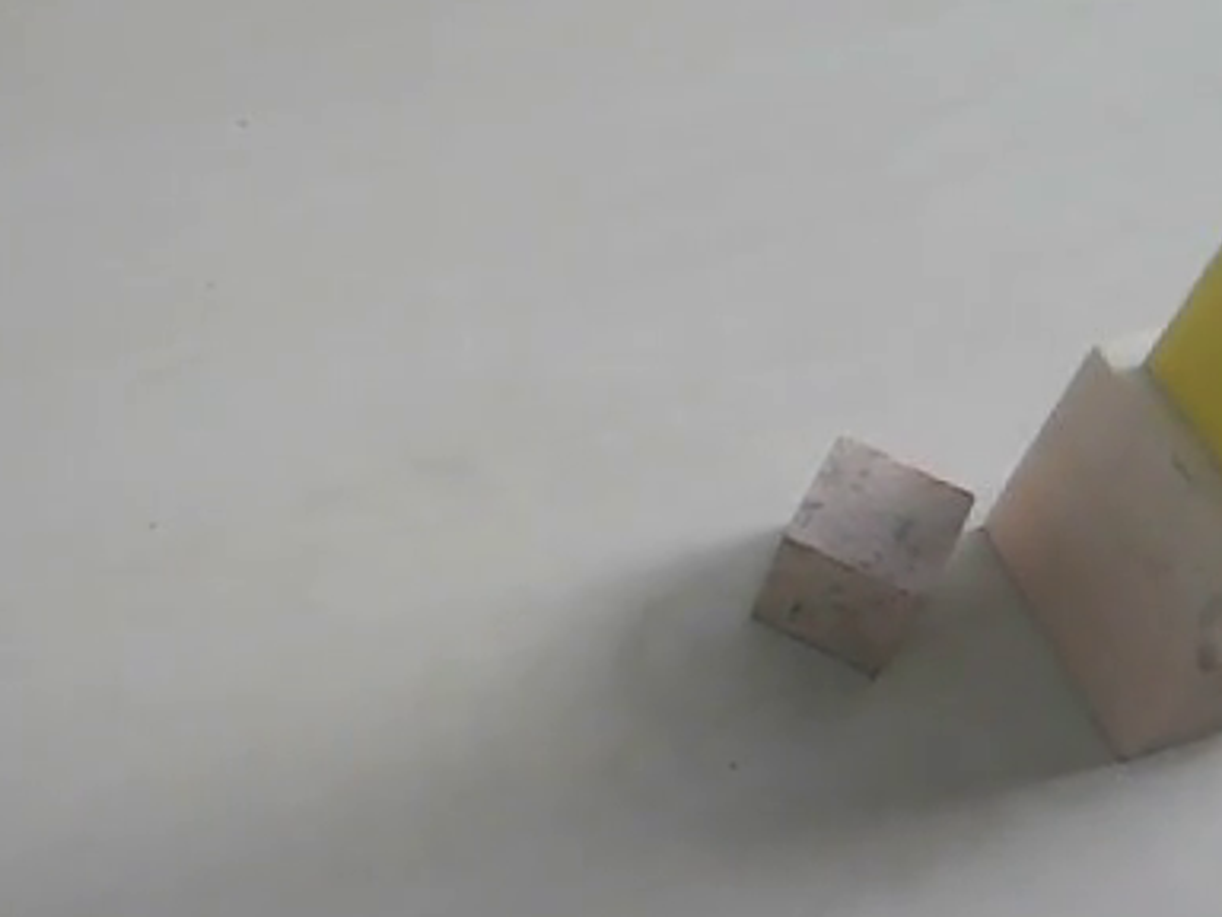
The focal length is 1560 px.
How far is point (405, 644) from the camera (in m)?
0.424
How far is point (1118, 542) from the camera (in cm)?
39.7
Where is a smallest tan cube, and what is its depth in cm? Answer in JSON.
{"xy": [873, 536], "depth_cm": 40.1}
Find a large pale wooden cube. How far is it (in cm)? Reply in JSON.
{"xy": [1191, 632], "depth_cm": 38.0}
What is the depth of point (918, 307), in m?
0.495
